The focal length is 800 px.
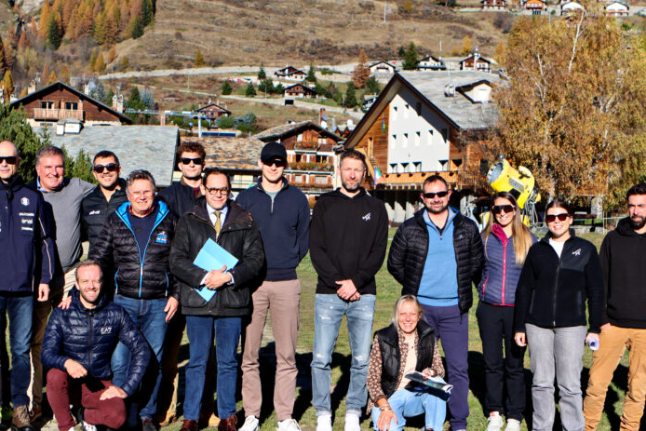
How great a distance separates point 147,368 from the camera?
6371mm

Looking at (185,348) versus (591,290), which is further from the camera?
(185,348)

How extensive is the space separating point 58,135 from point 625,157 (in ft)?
105

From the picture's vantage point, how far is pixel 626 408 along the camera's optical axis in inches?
263

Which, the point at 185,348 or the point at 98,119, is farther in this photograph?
the point at 98,119

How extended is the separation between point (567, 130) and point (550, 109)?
1423 millimetres

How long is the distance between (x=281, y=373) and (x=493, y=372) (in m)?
1.87

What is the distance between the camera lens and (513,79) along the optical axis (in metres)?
38.0

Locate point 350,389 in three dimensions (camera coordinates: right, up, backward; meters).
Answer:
(0.23, -1.49, -6.88)

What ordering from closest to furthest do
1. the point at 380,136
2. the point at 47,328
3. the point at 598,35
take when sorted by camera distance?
the point at 47,328
the point at 598,35
the point at 380,136

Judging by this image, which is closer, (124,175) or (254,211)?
(254,211)

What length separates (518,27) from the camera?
4248 centimetres

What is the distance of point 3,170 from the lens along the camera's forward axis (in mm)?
6333

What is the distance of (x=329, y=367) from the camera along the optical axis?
6899 millimetres

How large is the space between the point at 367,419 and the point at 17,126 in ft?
86.5

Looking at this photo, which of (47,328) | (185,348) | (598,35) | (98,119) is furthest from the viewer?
(98,119)

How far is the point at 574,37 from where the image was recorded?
3849cm

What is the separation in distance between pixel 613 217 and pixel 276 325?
3961 centimetres

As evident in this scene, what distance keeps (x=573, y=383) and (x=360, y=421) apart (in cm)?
188

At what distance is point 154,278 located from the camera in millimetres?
6501

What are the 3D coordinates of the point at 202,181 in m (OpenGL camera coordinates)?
(-1.03, 0.29, -6.80)

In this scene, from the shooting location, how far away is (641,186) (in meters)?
6.68

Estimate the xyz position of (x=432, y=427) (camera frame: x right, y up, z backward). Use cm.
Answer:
(86, -167, -636)
